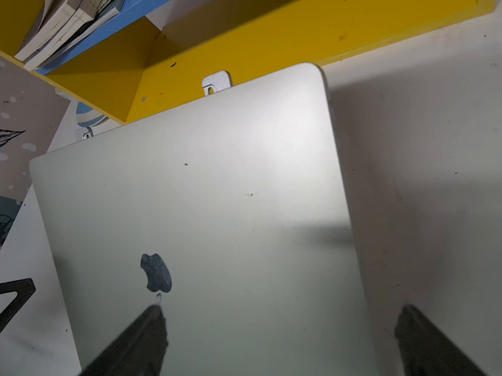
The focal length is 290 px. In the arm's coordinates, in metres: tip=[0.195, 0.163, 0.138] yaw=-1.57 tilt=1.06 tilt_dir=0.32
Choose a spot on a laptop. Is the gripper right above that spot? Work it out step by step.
Laptop: at (195, 206)
Going straight down, the gripper lands at: (349, 324)
Error right in the picture ≈ -0.084 m
Error up in the picture ≈ 0.062 m
Picture right, in the arm's axes = (cos(yaw), sin(yaw)) = (cos(-1.57), sin(-1.57)) = (0.001, -1.000)
Picture up, in the arm's axes = (-sin(yaw), cos(yaw)) = (1.000, 0.001)
Move = error right × picture right + error up × picture up = -0.084 × (0.001, -1.000) + 0.062 × (1.000, 0.001) = (0.062, 0.084) m
Goal = tip + move = (0.195, 0.163) + (0.062, 0.084) = (0.257, 0.247) m
Distance to move = √(0.062² + 0.084²) = 0.104 m
Lined up (within 0.02 m)? 0.104 ≥ 0.02, so no
